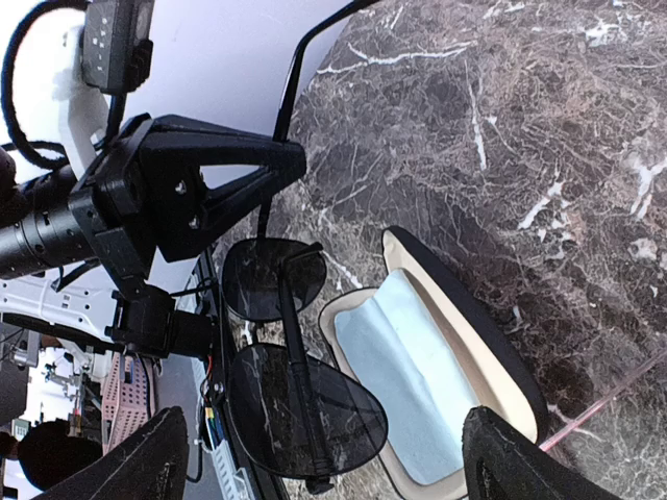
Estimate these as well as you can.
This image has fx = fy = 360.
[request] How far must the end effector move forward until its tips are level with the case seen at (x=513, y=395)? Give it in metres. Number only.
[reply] 0.029
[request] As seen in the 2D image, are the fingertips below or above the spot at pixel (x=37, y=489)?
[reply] above
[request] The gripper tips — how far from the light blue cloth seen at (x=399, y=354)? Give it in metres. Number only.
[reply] 0.142
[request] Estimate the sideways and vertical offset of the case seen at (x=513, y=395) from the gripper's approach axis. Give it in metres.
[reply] right 0.081 and down 0.025
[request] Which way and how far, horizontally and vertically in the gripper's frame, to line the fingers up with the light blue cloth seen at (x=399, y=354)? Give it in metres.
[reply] right 0.049 and down 0.071
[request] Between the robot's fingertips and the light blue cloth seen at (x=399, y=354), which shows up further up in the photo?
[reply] the light blue cloth seen at (x=399, y=354)
